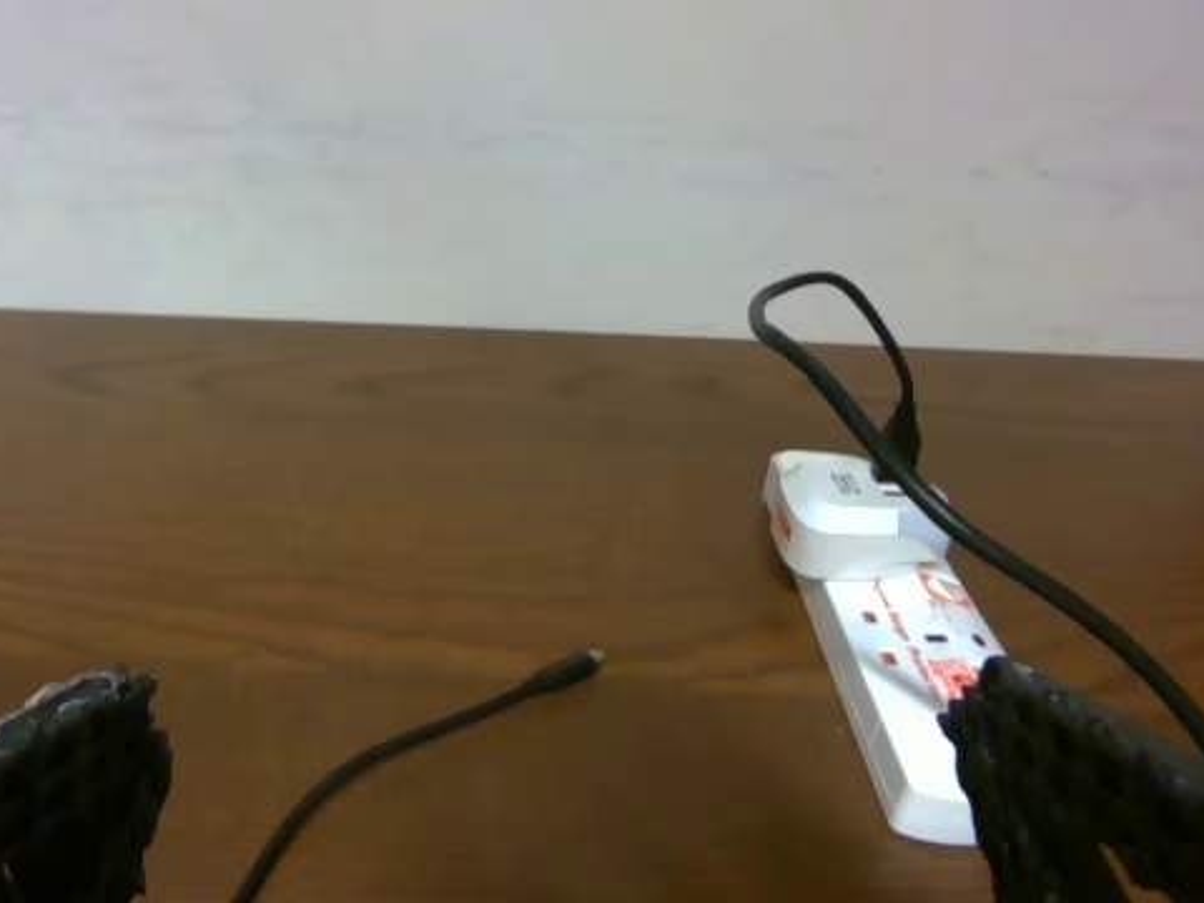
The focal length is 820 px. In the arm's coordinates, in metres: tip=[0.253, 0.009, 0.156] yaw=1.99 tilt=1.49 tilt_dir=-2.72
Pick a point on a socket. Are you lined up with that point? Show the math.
Socket: pixel (899, 638)
Where the gripper would land if it went straight down: below the image
Offset right in the image ≈ 0.134 m
Offset up in the image ≈ 0.165 m
Image right, in the arm's axes = (cos(yaw), sin(yaw)) = (cos(1.99), sin(1.99)) = (-0.407, 0.913)
Image up, in the arm's axes = (-sin(yaw), cos(yaw)) = (-0.913, -0.407)
Move = offset right * image right + offset up * image up = 0.134 * (-0.407, 0.913) + 0.165 * (-0.913, -0.407) = (-0.205, 0.055) m
Goal = tip + move = (0.253, 0.009) + (-0.205, 0.055) = (0.048, 0.064) m
Length of the move = sqrt((-0.205)^2 + 0.055^2) = 0.212 m
Lined up (within 0.02 m)? 0.212 >= 0.02, so no
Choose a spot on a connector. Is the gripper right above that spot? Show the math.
Connector: pixel (573, 670)
Where the gripper would land if it went straight down: below the image
Offset right in the image ≈ 0.013 m
Offset up in the image ≈ 0.167 m
Image right, in the arm's axes = (cos(yaw), sin(yaw)) = (cos(1.99), sin(1.99)) = (-0.407, 0.913)
Image up, in the arm's axes = (-sin(yaw), cos(yaw)) = (-0.913, -0.407)
Move = offset right * image right + offset up * image up = 0.013 * (-0.407, 0.913) + 0.167 * (-0.913, -0.407) = (-0.158, -0.056) m
Goal = tip + move = (0.253, 0.009) + (-0.158, -0.056) = (0.095, -0.047) m
Length of the move = sqrt((-0.158)^2 + (-0.056)^2) = 0.168 m
Lined up (within 0.02 m)? 0.168 >= 0.02, so no
